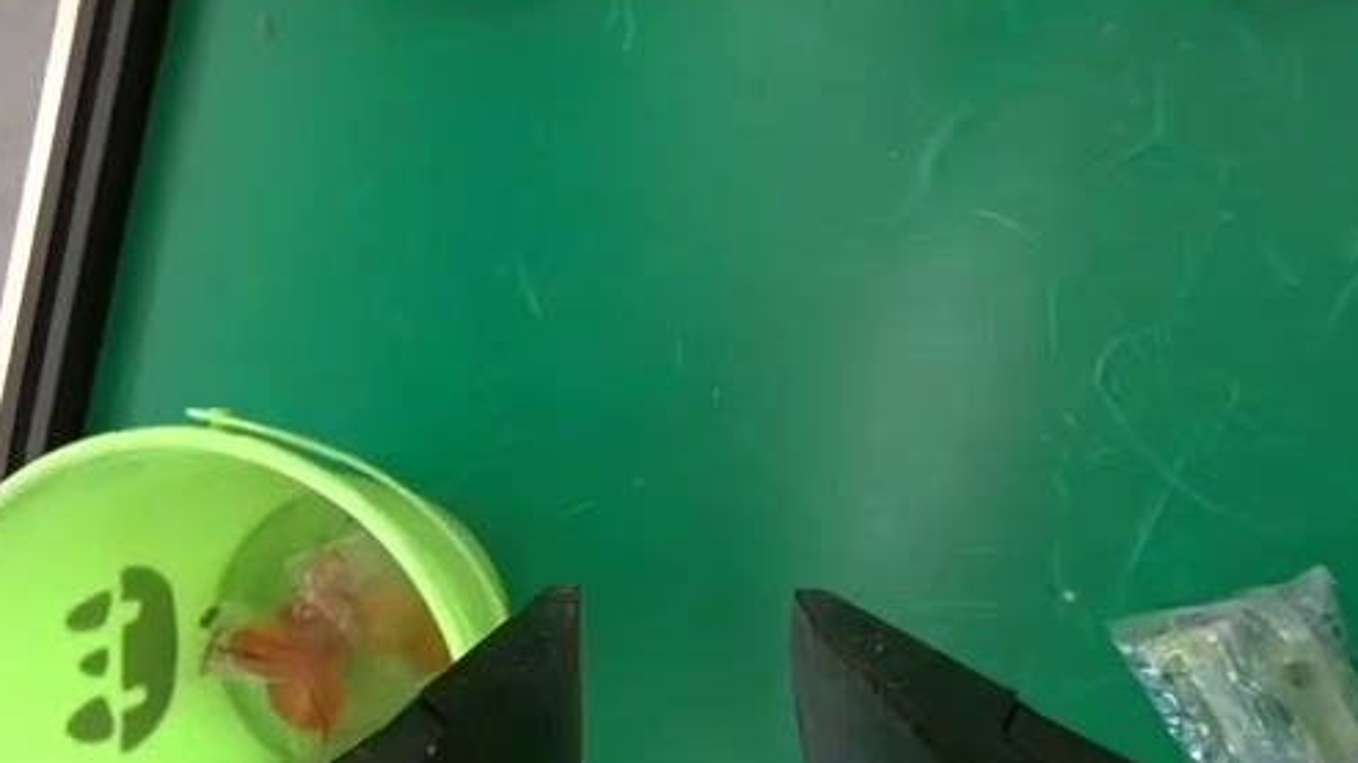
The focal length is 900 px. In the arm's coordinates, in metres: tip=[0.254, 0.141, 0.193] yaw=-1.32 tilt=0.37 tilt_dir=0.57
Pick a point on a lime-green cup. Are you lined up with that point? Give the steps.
Lime-green cup: at (133, 629)
Where the gripper would land: (711, 530)
Gap right in the picture ≈ -0.180 m
Gap up in the picture ≈ -0.030 m
Picture right, in the arm's axes = (cos(yaw), sin(yaw)) = (cos(-1.32), sin(-1.32)) = (0.248, -0.969)
Picture up, in the arm's axes = (-sin(yaw), cos(yaw)) = (0.969, 0.248)
Move = gap right × picture right + gap up × picture up = -0.180 × (0.248, -0.969) + (-0.030) × (0.969, 0.248) = (-0.074, 0.167) m
Target = tip + move = (0.254, 0.141) + (-0.074, 0.167) = (0.180, 0.308) m
Length of the move = √((-0.074)² + 0.167²) = 0.183 m
Lined up (within 0.02 m)? 0.183 ≥ 0.02, so no
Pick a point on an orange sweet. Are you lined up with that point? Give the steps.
Orange sweet: at (307, 654)
Where the gripper would land: (711, 530)
Gap right in the picture ≈ -0.132 m
Gap up in the picture ≈ -0.040 m
Picture right, in the arm's axes = (cos(yaw), sin(yaw)) = (cos(-1.32), sin(-1.32)) = (0.248, -0.969)
Picture up, in the arm's axes = (-sin(yaw), cos(yaw)) = (0.969, 0.248)
Move = gap right × picture right + gap up × picture up = -0.132 × (0.248, -0.969) + (-0.040) × (0.969, 0.248) = (-0.071, 0.118) m
Target = tip + move = (0.254, 0.141) + (-0.071, 0.118) = (0.183, 0.259) m
Length of the move = √((-0.071)² + 0.118²) = 0.138 m
Lined up (within 0.02 m)? 0.138 ≥ 0.02, so no
